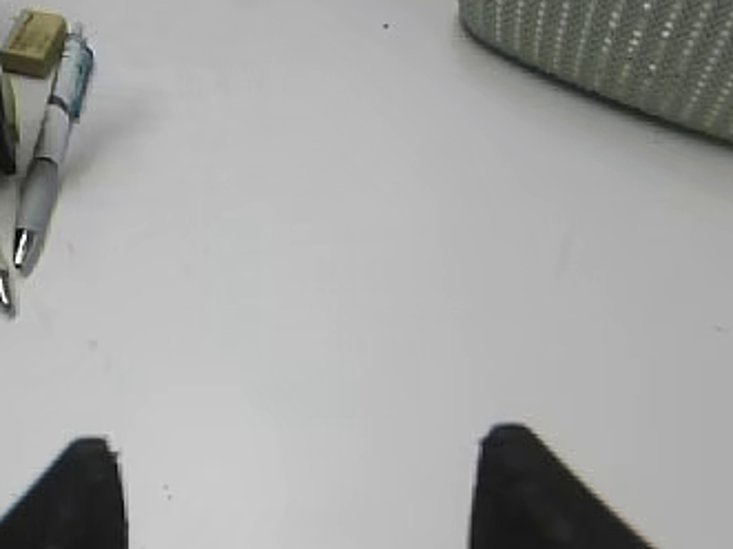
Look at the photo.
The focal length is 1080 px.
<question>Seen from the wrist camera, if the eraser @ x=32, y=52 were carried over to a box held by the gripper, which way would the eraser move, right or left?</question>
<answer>right</answer>
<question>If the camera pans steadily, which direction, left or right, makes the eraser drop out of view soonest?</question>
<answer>right</answer>
